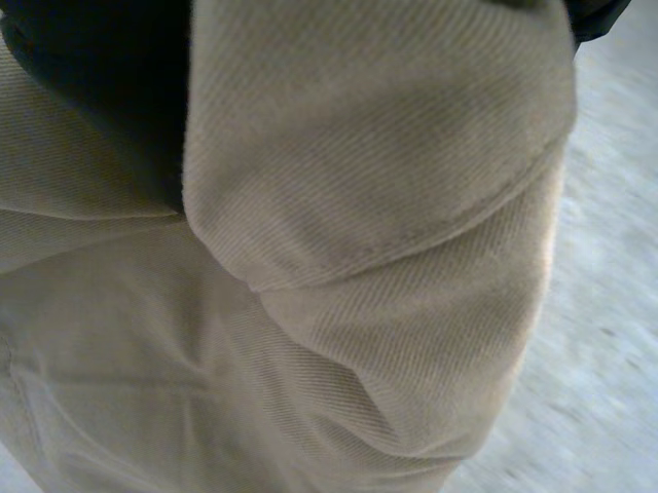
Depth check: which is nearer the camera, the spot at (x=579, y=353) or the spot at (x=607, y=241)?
The spot at (x=579, y=353).
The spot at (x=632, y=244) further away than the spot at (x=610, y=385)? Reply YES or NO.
YES.
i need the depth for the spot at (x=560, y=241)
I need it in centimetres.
Roughly 64.0 centimetres.
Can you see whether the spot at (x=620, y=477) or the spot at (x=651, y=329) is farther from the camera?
The spot at (x=651, y=329).
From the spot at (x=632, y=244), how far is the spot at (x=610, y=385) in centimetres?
Roughly 25.1 centimetres.
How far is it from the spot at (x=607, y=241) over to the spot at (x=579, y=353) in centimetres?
Roughly 21.0 centimetres.
